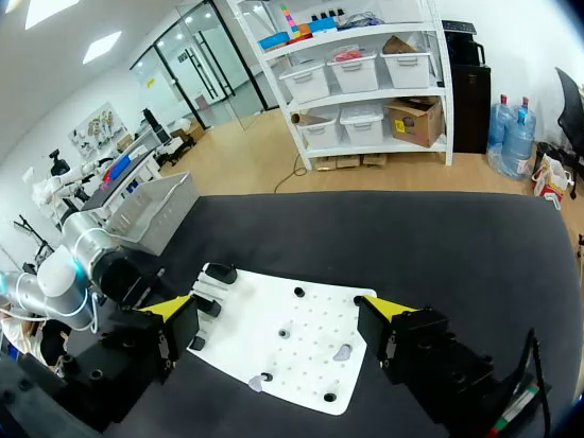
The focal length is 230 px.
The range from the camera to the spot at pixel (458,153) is 1.36 metres.
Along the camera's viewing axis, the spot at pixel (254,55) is 2.79 metres out.
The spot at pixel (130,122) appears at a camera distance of 3.48 metres.
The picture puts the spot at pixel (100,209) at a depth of 1.25 metres.
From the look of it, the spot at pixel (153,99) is 3.71 metres from the camera.
